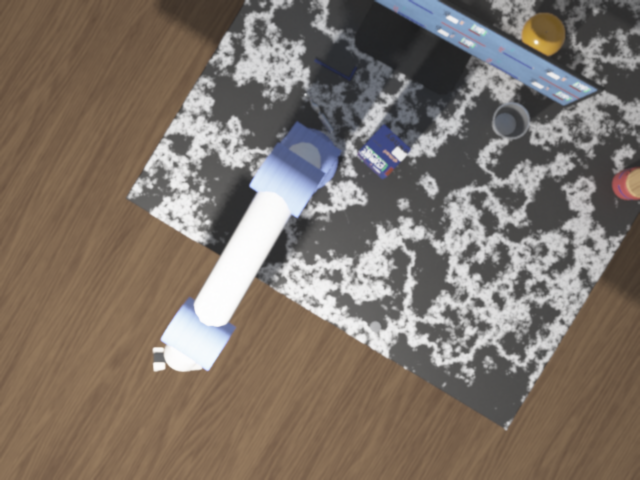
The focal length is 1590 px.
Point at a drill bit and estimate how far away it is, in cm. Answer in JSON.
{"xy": [321, 115], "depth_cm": 311.9}
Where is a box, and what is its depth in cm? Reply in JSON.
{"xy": [383, 151], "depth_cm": 291.5}
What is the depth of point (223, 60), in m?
3.130
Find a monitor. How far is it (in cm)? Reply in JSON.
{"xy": [449, 61], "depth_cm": 312.0}
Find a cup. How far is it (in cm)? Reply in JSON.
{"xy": [511, 121], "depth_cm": 312.7}
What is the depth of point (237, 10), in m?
3.847
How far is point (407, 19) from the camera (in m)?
3.118
